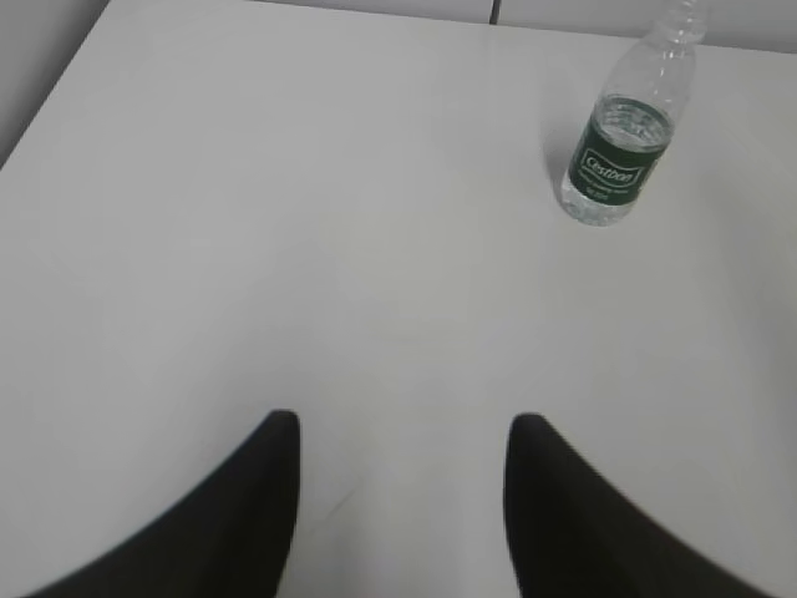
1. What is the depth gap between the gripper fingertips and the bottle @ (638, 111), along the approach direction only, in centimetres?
About 33.1 centimetres.
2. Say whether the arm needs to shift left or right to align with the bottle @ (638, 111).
right
